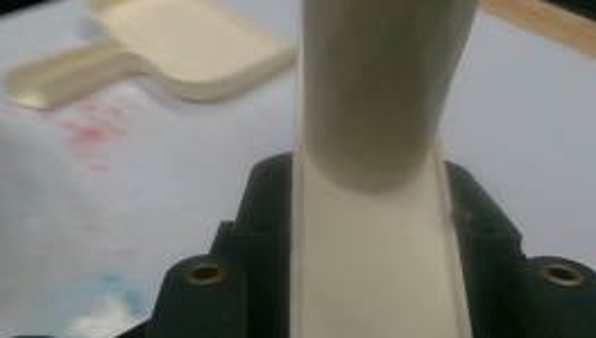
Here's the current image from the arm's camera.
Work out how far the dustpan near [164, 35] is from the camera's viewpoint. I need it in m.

Roughly 0.399 metres from the viewpoint.

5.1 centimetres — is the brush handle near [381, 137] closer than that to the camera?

No

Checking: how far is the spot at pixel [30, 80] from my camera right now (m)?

About 0.333 metres.

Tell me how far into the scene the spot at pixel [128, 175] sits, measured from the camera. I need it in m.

The camera is 0.293 metres from the spot at pixel [128, 175].

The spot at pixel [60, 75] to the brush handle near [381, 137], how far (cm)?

approx 30.9 centimetres

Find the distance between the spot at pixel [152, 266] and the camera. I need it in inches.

Roughly 9.8 inches from the viewpoint.

